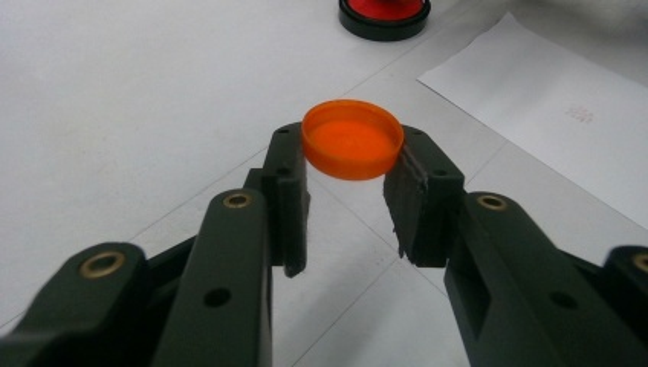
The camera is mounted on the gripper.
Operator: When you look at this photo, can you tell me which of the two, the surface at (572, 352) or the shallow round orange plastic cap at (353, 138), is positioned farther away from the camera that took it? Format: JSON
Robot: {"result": "shallow round orange plastic cap at (353, 138)"}
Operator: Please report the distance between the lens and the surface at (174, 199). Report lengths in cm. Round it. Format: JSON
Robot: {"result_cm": 17}
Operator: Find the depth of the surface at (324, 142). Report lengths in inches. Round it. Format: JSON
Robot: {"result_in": 4}
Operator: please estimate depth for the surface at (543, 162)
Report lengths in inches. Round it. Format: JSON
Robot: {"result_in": 7}
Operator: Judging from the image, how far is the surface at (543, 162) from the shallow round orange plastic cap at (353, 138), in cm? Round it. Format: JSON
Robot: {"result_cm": 13}
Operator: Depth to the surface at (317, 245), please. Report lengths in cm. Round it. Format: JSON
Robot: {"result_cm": 16}
